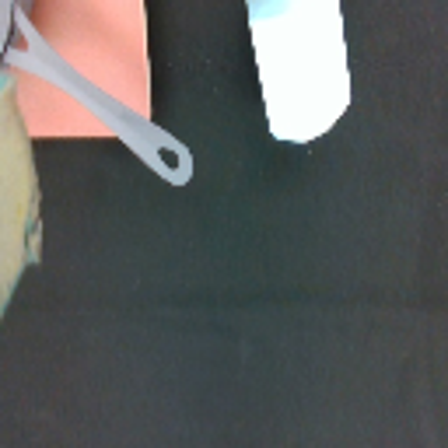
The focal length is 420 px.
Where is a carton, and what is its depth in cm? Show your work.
Location: (299, 71)
Edges: (260, 74), (343, 62)
Apparent size = √((343 - 260)² + (74 - 62)²) = 84 px
Real size ≈ 5.1 cm
Distance from the camera = focal length × real size / apparent size = 420 × 5.1 / 84 = 25.5 cm
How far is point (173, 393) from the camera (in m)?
0.40
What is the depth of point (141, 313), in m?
0.37
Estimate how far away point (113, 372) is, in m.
0.39
